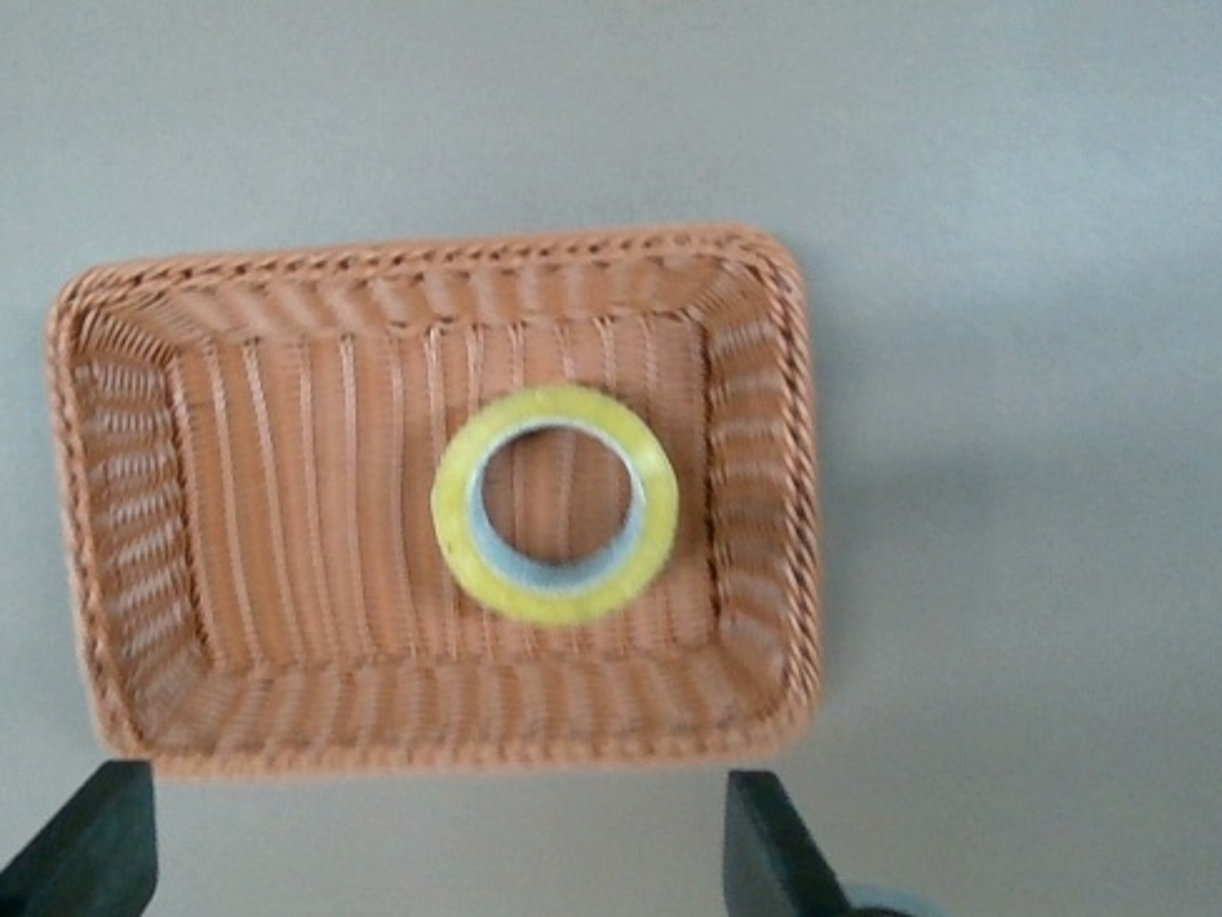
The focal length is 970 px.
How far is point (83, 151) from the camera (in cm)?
48.8
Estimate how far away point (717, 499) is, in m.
0.49
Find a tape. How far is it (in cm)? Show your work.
Position in the image: (514, 585)
Endpoints: (445, 560), (663, 451)
Size in pixels = √((663 − 445)² + (560 − 451)²) = 244 px
True size ≈ 11.2 cm
Distance from the camera = focal length × true size / size in pixels = 970 × 11.2 / 244 = 44.5 cm
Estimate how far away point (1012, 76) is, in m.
0.47
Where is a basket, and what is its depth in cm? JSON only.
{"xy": [259, 409], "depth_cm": 49.7}
